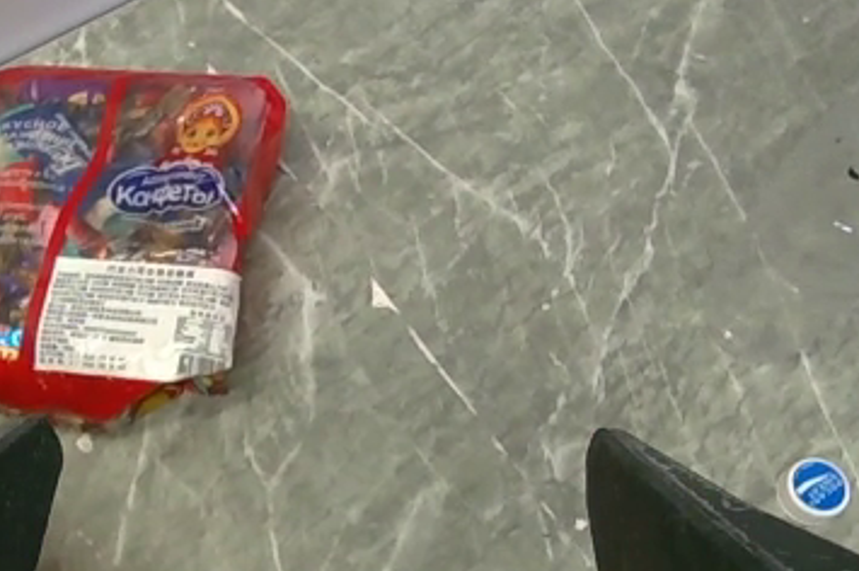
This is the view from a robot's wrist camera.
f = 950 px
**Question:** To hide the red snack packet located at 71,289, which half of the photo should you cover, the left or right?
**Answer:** left

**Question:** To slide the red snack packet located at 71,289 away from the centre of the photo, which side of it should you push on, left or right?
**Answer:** right

